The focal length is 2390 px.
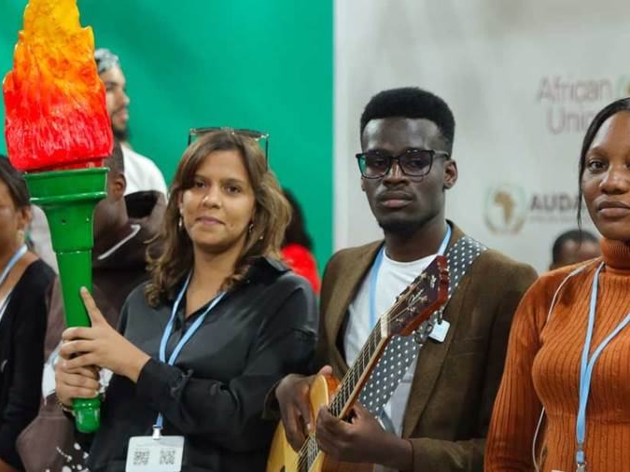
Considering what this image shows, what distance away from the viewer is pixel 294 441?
612cm

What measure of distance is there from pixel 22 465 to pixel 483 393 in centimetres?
232

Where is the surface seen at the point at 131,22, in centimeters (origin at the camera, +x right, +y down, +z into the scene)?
(-98, -114, 1278)

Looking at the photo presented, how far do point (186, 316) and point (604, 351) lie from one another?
2.29 meters

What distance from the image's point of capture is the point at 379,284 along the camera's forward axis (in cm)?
628

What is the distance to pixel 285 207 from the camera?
702 centimetres

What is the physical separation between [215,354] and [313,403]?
55cm

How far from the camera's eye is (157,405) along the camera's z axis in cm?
635

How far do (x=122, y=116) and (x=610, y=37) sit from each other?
2.87 meters

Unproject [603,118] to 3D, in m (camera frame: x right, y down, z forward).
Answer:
(0.61, -0.25, 5.03)

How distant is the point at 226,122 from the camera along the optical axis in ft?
40.8

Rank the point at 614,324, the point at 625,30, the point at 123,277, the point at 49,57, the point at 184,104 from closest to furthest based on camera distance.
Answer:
the point at 614,324
the point at 49,57
the point at 123,277
the point at 625,30
the point at 184,104

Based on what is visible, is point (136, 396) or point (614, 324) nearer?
point (614, 324)

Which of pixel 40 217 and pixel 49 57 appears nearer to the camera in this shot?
pixel 49 57

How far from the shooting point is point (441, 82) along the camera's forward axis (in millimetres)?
10284

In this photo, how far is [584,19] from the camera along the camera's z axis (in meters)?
9.61

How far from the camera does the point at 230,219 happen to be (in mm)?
6788

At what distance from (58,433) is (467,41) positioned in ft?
12.1

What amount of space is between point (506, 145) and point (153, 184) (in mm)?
1851

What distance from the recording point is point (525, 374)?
5179mm

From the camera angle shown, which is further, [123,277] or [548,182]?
[548,182]

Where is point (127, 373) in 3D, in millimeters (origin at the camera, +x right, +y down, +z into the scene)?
(-498, 366, 6349)

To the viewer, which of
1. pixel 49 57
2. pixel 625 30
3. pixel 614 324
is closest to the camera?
pixel 614 324
